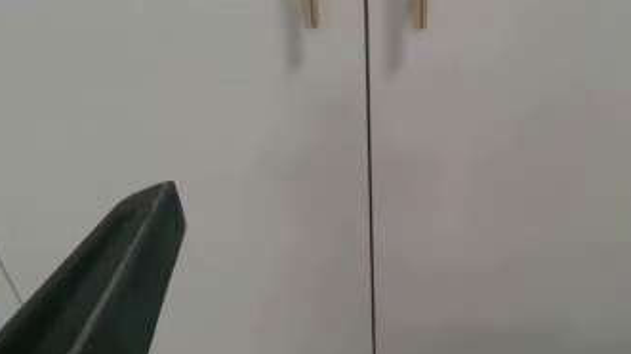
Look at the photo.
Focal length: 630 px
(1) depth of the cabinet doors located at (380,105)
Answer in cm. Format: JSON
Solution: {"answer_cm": 54.1}
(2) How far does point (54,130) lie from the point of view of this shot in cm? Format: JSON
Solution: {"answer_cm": 59.0}
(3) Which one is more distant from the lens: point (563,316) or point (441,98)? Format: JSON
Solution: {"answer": "point (563,316)"}
